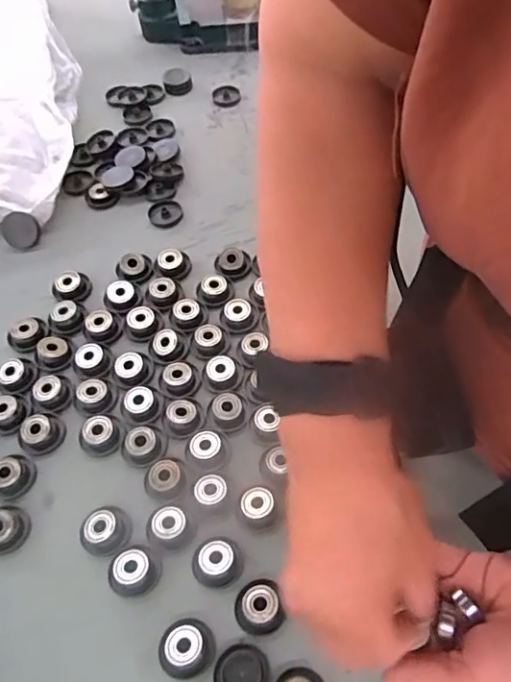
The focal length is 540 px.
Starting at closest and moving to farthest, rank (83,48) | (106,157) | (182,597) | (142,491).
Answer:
(182,597) < (142,491) < (106,157) < (83,48)

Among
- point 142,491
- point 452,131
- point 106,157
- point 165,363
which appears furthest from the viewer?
point 106,157

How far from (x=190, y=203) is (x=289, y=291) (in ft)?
1.117

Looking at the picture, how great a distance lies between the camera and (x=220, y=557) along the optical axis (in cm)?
33.8

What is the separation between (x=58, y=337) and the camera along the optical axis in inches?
18.17

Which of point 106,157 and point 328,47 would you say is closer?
point 328,47

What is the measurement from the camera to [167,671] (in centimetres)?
31.6

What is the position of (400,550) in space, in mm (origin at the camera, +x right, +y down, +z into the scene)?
(64, 93, 228)

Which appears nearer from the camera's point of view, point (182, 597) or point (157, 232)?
point (182, 597)

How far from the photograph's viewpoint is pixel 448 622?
0.266 metres

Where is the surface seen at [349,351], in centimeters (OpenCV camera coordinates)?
(4.3, 0.5, 23.6)

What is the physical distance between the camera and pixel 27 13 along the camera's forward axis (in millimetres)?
716

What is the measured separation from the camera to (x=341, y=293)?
0.241 m

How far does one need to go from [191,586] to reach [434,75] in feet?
1.019

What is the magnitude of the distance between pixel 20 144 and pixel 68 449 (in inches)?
13.54

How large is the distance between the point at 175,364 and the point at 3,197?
0.255 m

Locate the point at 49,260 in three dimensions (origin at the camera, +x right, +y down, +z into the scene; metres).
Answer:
(-0.187, -0.072, 0.532)

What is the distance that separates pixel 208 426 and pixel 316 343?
191mm

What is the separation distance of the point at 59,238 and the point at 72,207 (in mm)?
40

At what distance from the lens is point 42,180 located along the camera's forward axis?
58.6cm

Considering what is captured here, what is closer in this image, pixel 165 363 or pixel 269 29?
pixel 269 29

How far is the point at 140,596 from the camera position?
0.342 m

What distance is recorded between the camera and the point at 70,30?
777 mm
